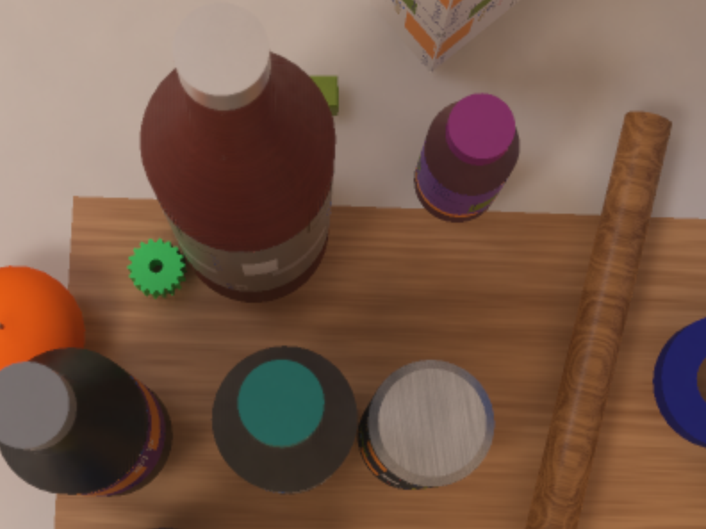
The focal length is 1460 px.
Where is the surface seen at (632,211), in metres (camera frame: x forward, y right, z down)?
(0.734, 0.140, -0.027)

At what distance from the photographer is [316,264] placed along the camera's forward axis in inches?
28.86

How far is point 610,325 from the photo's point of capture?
0.725m

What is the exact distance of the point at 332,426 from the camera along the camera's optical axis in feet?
1.875

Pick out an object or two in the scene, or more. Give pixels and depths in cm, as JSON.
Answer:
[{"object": "bottle", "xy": [241, 157], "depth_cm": 52.1}, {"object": "hammer", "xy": [566, 472], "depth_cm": 71.2}]

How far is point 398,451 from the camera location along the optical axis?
1.978 feet

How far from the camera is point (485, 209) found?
74.7 centimetres

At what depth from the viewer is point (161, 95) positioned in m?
0.555

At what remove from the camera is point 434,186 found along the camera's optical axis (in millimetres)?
703

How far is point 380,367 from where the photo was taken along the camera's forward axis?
743 mm
